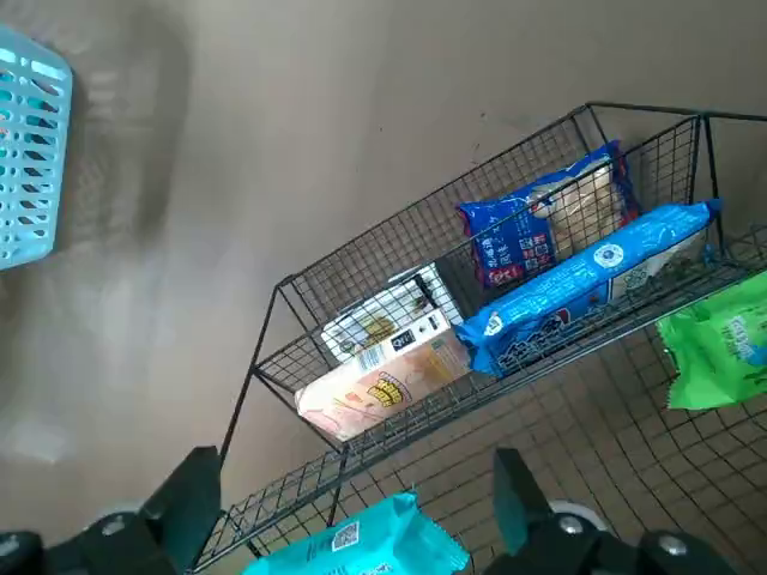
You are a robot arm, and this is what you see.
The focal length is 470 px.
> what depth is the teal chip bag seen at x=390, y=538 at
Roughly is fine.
23cm
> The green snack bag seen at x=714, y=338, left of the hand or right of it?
right
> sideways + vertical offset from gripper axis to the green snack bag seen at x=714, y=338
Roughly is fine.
15cm right and 3cm up
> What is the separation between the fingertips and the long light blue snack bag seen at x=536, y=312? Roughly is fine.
27cm
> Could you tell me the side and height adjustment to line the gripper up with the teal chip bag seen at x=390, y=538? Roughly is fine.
1cm right and 8cm down
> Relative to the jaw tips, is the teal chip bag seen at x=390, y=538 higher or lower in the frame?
lower
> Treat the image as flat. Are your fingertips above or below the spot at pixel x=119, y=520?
above
